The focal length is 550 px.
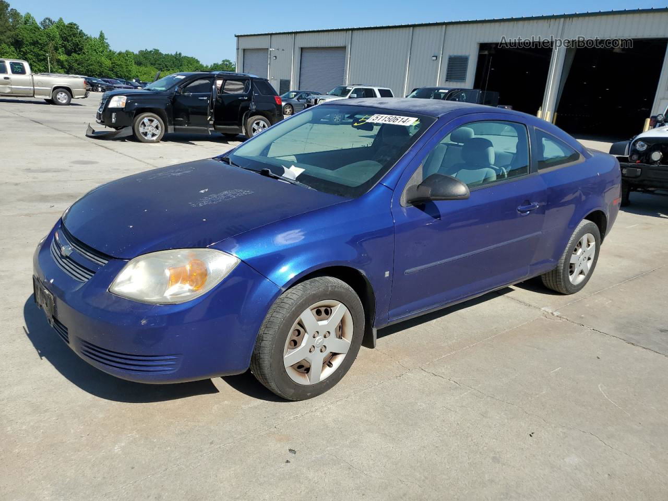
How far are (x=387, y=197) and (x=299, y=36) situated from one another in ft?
123

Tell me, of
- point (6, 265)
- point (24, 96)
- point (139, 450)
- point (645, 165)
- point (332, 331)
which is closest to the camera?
point (139, 450)

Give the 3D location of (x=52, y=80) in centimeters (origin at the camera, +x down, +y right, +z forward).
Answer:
(-753, -1249, 2436)

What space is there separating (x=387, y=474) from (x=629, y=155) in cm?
815

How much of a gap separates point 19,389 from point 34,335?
0.66 m

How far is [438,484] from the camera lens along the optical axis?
95.7 inches

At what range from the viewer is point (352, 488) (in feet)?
7.75

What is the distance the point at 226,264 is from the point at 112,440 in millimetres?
980

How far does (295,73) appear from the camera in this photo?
38.6 metres

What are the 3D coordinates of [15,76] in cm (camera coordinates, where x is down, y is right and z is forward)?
(-738, -1348, 2328)

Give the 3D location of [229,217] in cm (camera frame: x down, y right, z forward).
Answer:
(-17, -54, 282)

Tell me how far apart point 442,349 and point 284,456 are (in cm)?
154

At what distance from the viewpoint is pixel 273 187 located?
329 cm

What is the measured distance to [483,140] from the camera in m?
3.85

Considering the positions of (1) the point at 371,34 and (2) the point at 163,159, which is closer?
(2) the point at 163,159

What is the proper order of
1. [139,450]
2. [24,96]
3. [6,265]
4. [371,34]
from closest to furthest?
[139,450] < [6,265] < [24,96] < [371,34]

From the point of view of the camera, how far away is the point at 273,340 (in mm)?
2693

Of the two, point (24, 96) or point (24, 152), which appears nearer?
point (24, 152)

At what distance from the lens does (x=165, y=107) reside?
1338 centimetres

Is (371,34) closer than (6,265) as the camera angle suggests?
No

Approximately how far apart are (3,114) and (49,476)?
1949 centimetres

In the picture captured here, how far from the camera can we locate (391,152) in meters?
3.41

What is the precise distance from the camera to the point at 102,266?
263cm
